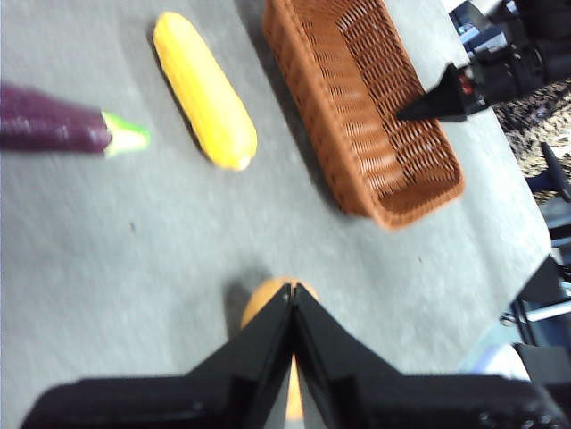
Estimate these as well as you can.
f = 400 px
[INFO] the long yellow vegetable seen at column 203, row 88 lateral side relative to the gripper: left
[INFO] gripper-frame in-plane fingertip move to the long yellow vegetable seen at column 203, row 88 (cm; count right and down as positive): -7, -5
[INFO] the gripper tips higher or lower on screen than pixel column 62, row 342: higher
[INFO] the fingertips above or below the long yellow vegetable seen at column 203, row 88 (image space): below
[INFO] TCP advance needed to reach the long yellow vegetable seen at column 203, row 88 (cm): 22
